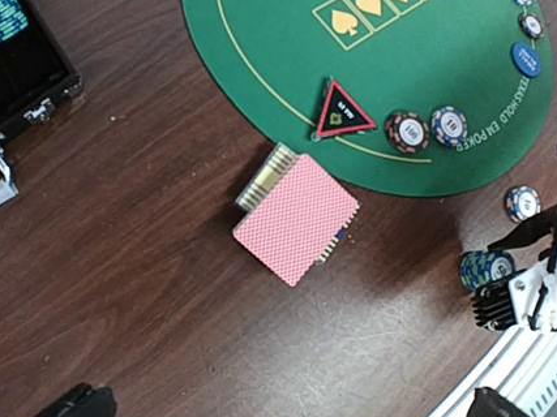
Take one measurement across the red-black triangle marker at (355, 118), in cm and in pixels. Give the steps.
Physical span ≈ 5.4 cm
Edges: (322, 109), (376, 125)
Apparent span = √((376 - 322)² + (125 - 109)²) = 56 px
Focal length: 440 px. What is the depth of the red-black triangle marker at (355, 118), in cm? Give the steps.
Depth = focal length · physical span / apparent span = 440 · 5.4 / 56 = 42.4 cm
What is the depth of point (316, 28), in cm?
43.0
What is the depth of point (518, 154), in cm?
45.5
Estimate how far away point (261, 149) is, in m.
0.396
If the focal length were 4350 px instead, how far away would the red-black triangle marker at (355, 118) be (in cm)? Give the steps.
Depth = focal length · physical span / apparent span = 4350 · 5.4 / 56 = 419.5 cm
